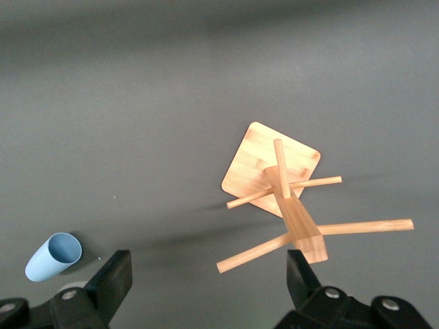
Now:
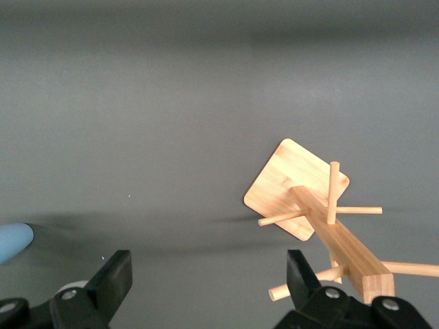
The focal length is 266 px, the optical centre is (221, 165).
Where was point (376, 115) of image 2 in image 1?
[338, 87]
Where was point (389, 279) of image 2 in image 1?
[320, 240]
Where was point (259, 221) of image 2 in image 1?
[227, 204]
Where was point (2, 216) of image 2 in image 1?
[1, 231]
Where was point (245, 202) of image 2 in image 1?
[223, 188]
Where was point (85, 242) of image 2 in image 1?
[81, 245]
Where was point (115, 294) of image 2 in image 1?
on the gripper
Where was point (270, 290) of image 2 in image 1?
[216, 264]
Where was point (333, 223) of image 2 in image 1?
[288, 196]
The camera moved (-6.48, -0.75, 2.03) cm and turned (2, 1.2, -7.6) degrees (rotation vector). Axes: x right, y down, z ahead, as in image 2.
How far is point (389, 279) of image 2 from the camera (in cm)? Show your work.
In image 1: (320, 240)
Lens distortion: small
Without the rotation = (320, 240) rotated by (-2, -1.2, 7.6) degrees = (303, 262)
Disparity in x = 303 − 389 = -86 px
Pixels from centre = 303 − 221 = 82 px
Depth = (focal length × move right − pixels from centre × move ahead) ÷ disparity = (266 × (-6.48) − 82 × 2.03) ÷ (-86) = (-1723.68 − 166.46) ÷ (-86) = -1890.14 ÷ (-86) = 22.0 cm
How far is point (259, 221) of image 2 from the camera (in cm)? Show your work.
In image 1: (227, 204)
Lens distortion: small
Without the rotation = (227, 204) rotated by (-2, -1.2, 7.6) degrees = (216, 214)
Disparity in x = 216 − 259 = -43 px
Pixels from centre = 216 − 221 = -5 px
Depth = (focal length × move right − pixels from centre × move ahead) ÷ disparity = (266 × (-6.48) − (-5) × 2.03) ÷ (-43) = (-1723.68 − (-10.15)) ÷ (-43) = -1713.53 ÷ (-43) = 39.8 cm
